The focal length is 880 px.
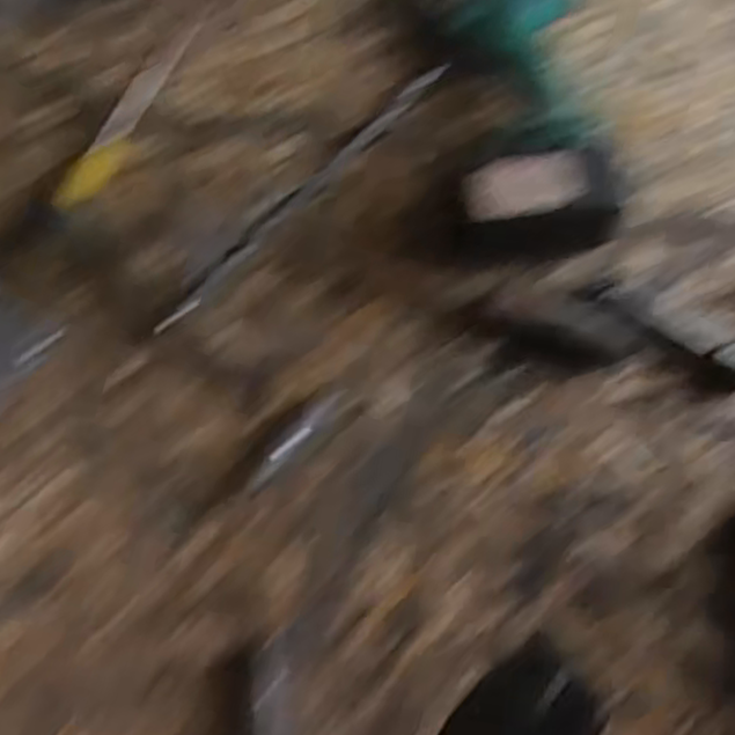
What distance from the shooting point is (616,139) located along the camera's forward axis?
26.24 inches

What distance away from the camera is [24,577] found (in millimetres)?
602

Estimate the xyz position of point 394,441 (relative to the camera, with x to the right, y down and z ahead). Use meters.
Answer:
(0.019, 0.048, 0.612)

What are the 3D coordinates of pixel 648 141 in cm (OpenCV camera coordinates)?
(22.0, -17.8, 66.9)

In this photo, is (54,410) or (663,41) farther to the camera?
(663,41)

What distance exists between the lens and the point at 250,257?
64.0cm

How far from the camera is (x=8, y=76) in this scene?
0.701 meters

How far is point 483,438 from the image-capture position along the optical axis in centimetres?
61.3

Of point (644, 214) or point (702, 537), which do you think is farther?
point (644, 214)

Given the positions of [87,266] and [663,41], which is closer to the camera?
[87,266]

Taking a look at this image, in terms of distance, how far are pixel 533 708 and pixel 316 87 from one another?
19.07 inches

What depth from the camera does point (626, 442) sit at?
1.994ft

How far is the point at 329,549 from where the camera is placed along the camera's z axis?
0.592 m

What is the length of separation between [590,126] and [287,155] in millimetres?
239

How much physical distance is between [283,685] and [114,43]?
50.8cm

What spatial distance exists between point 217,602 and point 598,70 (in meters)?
0.499

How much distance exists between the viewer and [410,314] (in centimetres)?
63.3

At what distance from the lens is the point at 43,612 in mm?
595

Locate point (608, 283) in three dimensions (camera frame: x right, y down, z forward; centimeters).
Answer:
(17.6, -6.4, 63.5)

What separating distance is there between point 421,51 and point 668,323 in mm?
289

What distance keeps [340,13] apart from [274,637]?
48.0 cm
